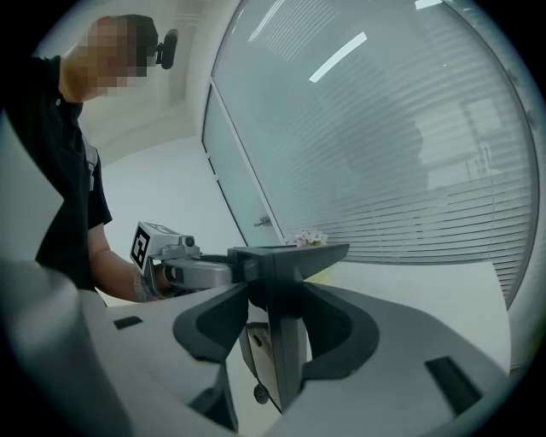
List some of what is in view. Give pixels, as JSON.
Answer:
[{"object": "telephone", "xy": [286, 345]}]

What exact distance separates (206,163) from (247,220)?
1037mm

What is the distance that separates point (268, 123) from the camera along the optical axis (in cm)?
54.6

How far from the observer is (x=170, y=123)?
1.387 meters

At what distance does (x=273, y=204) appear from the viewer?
2.554ft

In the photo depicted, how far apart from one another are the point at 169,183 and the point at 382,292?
6.517ft

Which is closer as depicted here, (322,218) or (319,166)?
(319,166)

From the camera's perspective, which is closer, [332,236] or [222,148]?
[332,236]

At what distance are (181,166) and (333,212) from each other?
1.800 m

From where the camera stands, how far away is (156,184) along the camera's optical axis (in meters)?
1.222

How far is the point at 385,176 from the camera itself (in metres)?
0.295

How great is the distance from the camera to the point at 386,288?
27.8 centimetres

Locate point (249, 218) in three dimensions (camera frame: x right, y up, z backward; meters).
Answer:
(-0.220, -0.002, -1.181)

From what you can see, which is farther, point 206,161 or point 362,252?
point 206,161

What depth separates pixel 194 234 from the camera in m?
1.388

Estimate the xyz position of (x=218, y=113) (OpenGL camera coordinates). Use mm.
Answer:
(-464, 893, -874)

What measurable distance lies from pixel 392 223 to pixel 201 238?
5.466 feet

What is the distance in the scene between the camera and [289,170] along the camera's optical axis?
57.8 centimetres
